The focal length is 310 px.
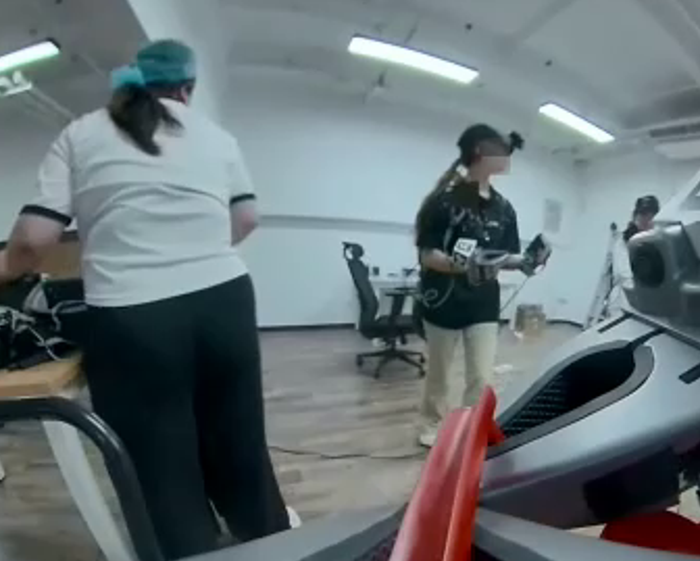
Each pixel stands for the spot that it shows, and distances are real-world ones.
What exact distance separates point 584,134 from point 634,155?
0.941 m

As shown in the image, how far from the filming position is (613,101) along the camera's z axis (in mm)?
3342

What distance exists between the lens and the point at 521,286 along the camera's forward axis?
16.619ft

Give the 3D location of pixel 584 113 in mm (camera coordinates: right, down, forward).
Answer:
(3046, -2477, 3504)

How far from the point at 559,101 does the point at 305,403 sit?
4.652 m

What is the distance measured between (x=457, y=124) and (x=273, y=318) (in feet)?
12.933

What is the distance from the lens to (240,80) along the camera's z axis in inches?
156.66

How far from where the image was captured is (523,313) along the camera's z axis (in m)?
4.835

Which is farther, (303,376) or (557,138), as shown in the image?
(557,138)

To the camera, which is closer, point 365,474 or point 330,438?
point 365,474

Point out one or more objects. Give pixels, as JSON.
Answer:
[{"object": "red handle", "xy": [436, 543]}]

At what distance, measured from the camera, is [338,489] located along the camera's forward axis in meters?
1.236

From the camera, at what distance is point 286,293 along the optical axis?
445.2 centimetres

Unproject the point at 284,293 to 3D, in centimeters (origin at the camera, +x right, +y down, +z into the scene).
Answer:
(-90.8, 16.0, 444.6)

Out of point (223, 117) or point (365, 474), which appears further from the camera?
point (223, 117)

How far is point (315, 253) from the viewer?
14.627ft

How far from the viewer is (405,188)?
4548 millimetres

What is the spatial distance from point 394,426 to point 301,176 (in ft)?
11.462
